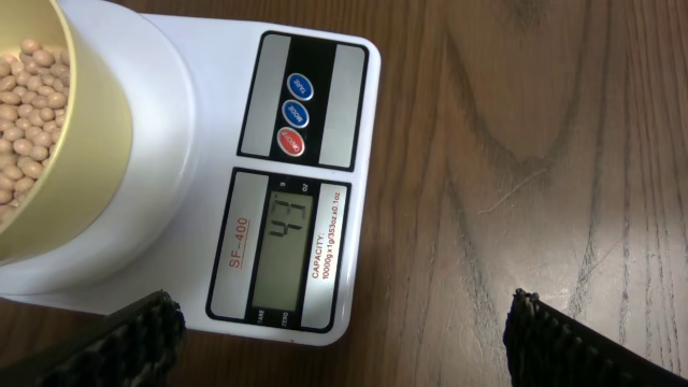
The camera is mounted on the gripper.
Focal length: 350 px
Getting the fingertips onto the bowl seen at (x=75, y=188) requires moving 90 millimetres left, 23 millimetres up and 34 millimetres forward.
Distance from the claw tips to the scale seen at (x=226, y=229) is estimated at 84 millimetres.
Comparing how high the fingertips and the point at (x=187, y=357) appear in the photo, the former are higher.
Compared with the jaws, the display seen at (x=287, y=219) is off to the left.
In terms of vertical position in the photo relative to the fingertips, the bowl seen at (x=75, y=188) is further up.
